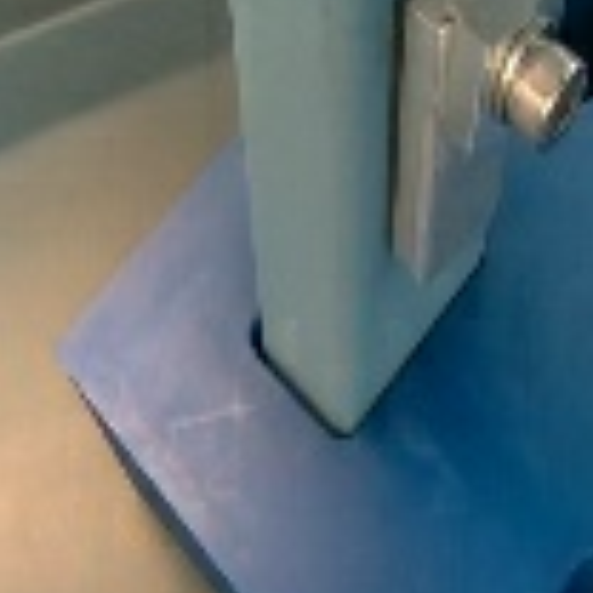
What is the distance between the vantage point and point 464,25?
0.343ft

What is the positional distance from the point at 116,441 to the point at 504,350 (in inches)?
3.12

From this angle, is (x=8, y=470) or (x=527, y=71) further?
(x=8, y=470)

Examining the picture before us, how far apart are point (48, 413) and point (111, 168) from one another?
0.062 meters

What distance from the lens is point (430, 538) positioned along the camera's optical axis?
15.8cm

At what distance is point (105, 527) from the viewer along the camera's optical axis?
22.1 cm

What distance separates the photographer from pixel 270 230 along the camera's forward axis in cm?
14.8

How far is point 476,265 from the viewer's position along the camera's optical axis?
0.582 ft

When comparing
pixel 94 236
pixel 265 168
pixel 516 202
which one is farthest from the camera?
pixel 94 236

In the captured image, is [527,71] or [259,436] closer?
[527,71]

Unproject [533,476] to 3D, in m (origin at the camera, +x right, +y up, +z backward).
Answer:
(0.043, -0.024, -0.159)

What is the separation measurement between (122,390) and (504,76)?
104mm

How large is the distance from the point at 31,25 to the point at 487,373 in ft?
0.644

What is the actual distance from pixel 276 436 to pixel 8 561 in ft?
0.289

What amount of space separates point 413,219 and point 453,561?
0.052 m

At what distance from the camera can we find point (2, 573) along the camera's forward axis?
220mm

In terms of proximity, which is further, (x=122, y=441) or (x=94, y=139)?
(x=94, y=139)

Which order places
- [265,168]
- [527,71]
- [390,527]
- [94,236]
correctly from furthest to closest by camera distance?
[94,236], [390,527], [265,168], [527,71]

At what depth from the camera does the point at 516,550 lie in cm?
15.4

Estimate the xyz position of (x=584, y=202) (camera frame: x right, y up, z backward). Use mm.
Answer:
(59, 14, -180)

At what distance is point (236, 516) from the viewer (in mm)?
167

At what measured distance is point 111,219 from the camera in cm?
26.0

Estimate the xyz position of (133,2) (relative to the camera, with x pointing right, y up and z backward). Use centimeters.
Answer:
(-5.3, 7.2, -29.5)
